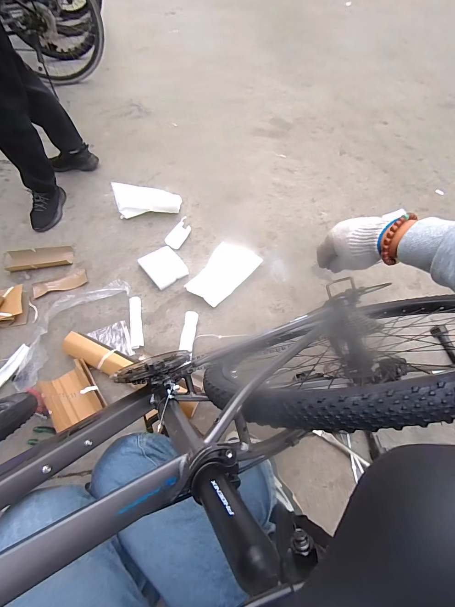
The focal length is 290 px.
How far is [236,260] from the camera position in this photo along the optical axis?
1253 mm

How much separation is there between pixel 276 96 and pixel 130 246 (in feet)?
5.108

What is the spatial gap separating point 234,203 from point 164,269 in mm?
510

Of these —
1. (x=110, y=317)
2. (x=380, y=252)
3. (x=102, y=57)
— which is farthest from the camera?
(x=102, y=57)

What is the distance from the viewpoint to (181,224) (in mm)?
1316

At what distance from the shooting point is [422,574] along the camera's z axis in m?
0.126

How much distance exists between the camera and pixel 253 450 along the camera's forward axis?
369 millimetres

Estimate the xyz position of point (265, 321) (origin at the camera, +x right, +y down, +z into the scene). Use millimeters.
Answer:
(150, 69, 1119)

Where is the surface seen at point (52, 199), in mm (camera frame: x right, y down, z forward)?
(-823, -485, 1342)

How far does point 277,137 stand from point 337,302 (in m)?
1.411

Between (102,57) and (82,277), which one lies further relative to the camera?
(102,57)

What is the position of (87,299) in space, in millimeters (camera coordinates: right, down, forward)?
(-548, -17, 1119)

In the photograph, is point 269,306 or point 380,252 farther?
point 269,306

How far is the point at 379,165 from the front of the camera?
1.634 meters

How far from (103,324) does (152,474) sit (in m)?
0.917

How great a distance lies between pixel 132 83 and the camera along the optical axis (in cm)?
218.7

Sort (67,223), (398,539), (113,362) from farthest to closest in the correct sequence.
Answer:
(67,223)
(113,362)
(398,539)

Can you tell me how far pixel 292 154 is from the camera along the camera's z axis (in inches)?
64.04

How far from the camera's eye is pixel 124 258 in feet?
4.137

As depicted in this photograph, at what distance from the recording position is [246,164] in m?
1.563

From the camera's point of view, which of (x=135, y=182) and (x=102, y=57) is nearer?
(x=135, y=182)

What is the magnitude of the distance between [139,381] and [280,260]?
0.875m

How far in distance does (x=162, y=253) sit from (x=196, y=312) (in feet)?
1.138
